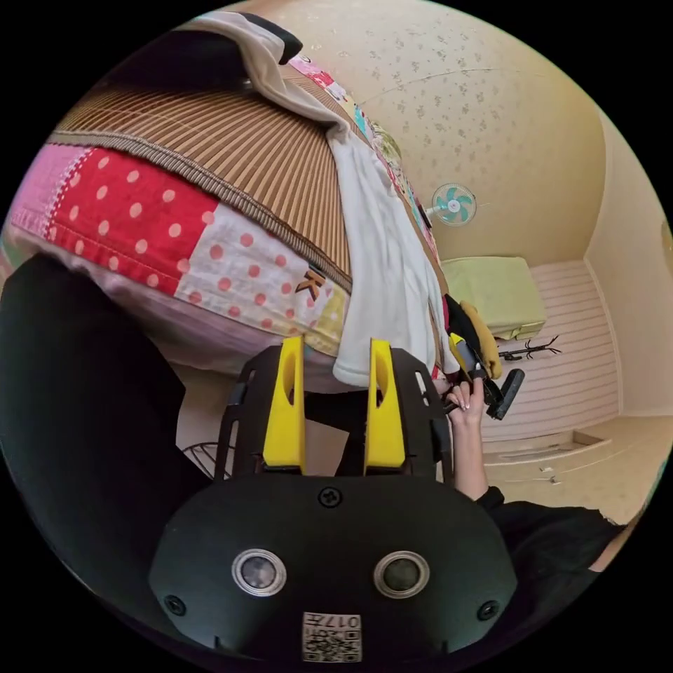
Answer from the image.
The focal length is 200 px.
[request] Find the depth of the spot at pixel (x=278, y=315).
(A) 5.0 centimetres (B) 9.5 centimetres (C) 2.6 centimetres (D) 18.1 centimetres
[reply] (D) 18.1 centimetres
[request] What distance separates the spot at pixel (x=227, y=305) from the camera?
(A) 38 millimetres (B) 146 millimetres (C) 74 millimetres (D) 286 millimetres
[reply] (B) 146 millimetres
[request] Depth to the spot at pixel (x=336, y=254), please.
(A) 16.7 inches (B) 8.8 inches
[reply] (B) 8.8 inches
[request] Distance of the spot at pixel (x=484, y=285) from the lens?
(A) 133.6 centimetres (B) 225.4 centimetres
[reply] (B) 225.4 centimetres
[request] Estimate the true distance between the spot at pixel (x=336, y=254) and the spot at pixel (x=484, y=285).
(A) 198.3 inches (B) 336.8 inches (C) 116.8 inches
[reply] (C) 116.8 inches
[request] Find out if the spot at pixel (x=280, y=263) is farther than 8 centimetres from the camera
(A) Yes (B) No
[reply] (A) Yes
